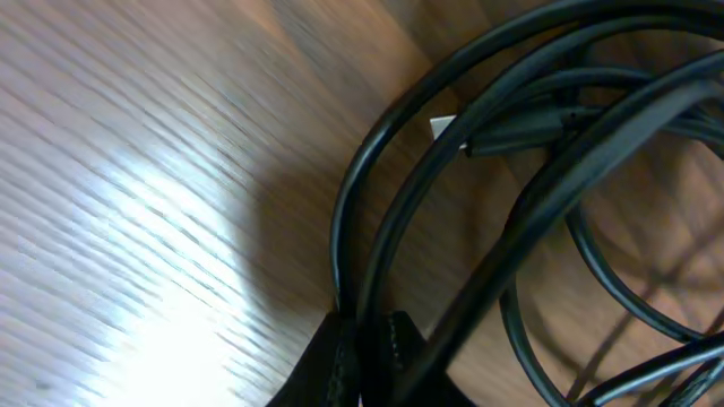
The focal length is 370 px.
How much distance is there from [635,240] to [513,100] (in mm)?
57

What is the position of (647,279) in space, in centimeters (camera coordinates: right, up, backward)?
(8.3, -2.2, -10.6)

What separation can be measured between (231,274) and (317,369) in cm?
3.5

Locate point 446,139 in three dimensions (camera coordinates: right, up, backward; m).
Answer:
(0.017, 0.014, -0.079)

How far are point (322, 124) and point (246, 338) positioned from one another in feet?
0.188

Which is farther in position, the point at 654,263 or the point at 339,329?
the point at 654,263

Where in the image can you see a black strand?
(362, 215)

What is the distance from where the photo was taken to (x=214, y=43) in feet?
0.239

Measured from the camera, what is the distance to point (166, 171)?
0.258 ft

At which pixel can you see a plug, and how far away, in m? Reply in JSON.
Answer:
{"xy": [520, 129], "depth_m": 0.084}

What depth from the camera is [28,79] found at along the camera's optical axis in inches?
2.76

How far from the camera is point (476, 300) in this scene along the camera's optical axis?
0.061 m

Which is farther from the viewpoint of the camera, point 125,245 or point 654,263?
point 654,263

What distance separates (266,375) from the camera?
97 mm

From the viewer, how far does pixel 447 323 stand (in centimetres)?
6.2

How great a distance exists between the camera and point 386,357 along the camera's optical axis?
2.81 inches

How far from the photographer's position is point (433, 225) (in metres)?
0.092

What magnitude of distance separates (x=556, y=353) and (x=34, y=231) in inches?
5.44
